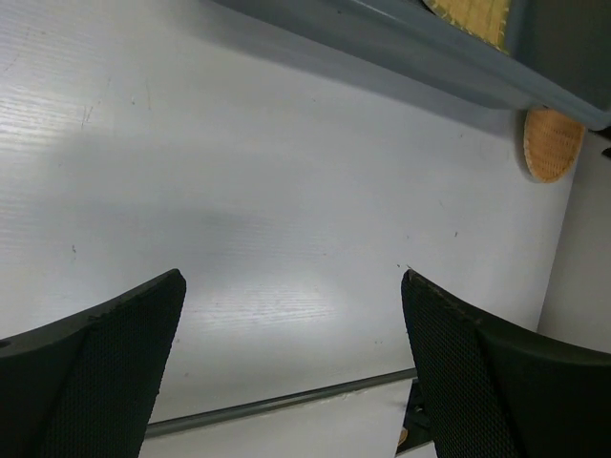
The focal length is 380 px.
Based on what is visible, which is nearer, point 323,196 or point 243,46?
point 243,46

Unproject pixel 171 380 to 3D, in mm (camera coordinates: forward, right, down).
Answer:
(355, -128, 141)

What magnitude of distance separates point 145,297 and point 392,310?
0.430m

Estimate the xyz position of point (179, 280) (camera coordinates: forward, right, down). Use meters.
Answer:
(0.144, -0.048, 0.018)

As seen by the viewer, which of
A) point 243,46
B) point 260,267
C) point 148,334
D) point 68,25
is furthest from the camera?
point 260,267

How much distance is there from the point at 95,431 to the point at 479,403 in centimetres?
8.7

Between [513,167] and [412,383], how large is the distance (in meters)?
0.366

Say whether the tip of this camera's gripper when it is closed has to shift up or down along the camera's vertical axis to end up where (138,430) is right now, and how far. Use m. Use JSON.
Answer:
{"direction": "down", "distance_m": 0.041}

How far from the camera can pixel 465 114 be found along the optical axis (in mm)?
501

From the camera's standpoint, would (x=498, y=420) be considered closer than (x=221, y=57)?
Yes

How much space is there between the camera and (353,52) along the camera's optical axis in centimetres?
37.1

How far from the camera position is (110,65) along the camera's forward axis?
0.279 metres

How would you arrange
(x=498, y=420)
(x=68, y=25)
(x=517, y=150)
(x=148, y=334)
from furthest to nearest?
(x=517, y=150) > (x=68, y=25) > (x=148, y=334) > (x=498, y=420)

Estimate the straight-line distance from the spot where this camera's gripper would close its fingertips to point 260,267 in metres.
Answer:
0.235

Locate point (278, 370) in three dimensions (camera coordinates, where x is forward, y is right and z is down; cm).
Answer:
(42.0, -3.1, 15.5)

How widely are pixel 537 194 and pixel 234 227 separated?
1.800 feet

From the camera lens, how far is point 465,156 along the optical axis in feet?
1.697

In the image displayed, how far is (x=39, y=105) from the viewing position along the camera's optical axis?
26.1 cm

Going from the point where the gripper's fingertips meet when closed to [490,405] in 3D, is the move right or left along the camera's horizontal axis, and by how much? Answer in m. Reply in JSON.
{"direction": "right", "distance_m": 0.043}

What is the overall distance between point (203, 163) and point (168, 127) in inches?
1.63

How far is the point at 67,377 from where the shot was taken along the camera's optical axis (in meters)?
0.076

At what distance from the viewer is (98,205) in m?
0.294

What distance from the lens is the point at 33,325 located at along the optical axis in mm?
286

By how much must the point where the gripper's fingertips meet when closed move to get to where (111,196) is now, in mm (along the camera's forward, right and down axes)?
(147, -149, -46)

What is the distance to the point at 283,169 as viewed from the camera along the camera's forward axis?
0.372 meters

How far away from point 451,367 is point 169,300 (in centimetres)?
9.4

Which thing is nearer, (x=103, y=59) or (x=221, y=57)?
(x=103, y=59)
